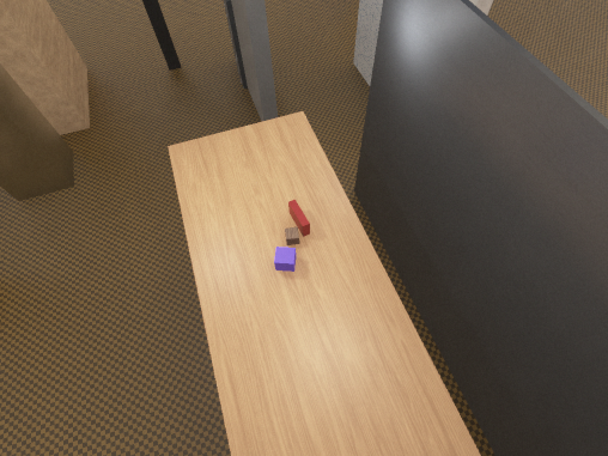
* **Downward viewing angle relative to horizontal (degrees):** 59 degrees
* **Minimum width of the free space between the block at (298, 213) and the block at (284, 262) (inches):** 2.9 in
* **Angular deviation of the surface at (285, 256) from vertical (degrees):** 88 degrees
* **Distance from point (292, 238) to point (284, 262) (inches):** 3.8 in
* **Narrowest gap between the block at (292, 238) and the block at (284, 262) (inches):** 1.4 in
